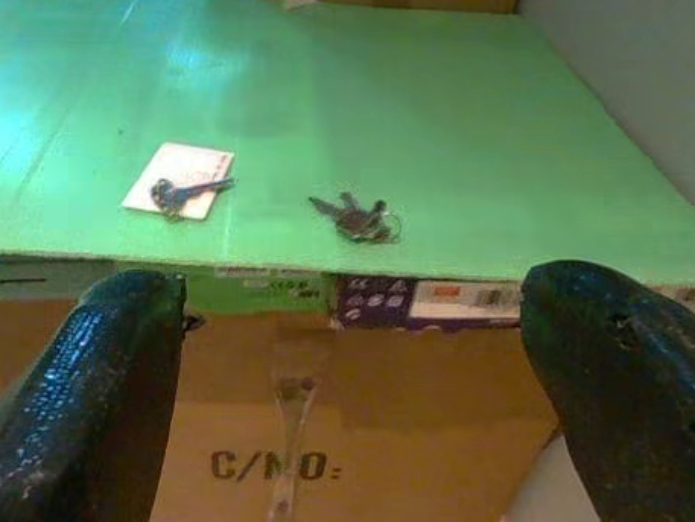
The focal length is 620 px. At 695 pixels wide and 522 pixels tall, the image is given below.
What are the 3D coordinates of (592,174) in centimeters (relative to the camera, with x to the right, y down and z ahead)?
(18.7, -6.7, 48.0)

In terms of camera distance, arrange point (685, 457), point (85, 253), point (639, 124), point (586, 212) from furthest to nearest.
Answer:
point (639, 124) → point (586, 212) → point (85, 253) → point (685, 457)

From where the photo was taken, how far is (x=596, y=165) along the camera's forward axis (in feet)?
1.608

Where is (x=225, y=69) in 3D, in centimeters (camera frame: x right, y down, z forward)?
(-11.0, -17.3, 54.2)

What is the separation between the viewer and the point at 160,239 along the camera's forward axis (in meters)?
0.358

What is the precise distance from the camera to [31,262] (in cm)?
33.9

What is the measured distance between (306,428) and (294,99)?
0.922ft

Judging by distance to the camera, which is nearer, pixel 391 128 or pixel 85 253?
pixel 85 253

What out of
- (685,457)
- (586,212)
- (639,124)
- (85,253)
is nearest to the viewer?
(685,457)

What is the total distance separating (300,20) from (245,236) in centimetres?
37.8

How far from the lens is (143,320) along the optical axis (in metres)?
0.079

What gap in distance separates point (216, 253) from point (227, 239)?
0.046 feet

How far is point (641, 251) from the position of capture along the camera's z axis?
1.355 ft

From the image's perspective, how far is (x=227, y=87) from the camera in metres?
0.516

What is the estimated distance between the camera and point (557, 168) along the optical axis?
0.481 meters

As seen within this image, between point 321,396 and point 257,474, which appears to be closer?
point 321,396

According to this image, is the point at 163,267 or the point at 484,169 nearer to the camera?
the point at 163,267

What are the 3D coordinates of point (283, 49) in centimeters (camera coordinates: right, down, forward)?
(-6.3, -20.8, 59.3)

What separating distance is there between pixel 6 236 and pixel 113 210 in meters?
0.062

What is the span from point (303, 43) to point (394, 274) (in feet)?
1.119

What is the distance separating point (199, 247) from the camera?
35.8cm

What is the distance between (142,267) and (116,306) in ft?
0.929

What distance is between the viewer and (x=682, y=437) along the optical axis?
2.67 inches
